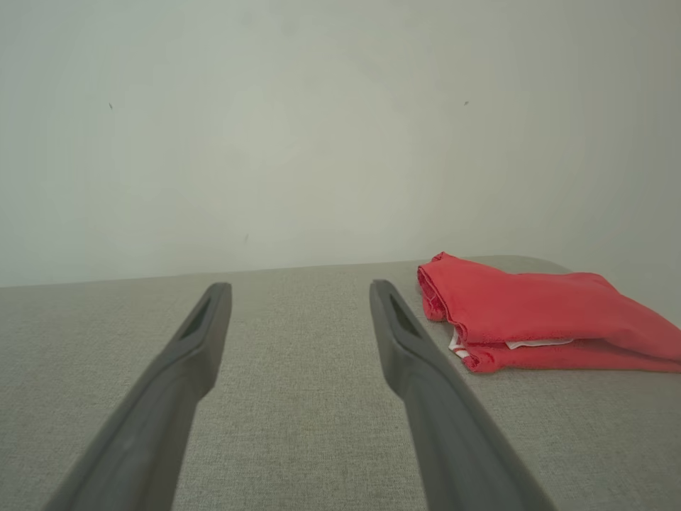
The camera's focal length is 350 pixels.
Operator: Which is nearer in depth, the point at (649, 284) or the point at (157, 182)?
Robot: point at (157, 182)
Operator: How far into the scene is the point at (202, 99), counting from the camera (centimeters)? Leave out the unit.
Robot: 55.4
Operator: How far does the point at (176, 174) lie from the point of view of this shot (centimeters)? Leave out the unit.
Robot: 58.8
Operator: Give me the depth of the point at (349, 304). Give it in centimeters. Leave out the unit.
Robot: 37.7
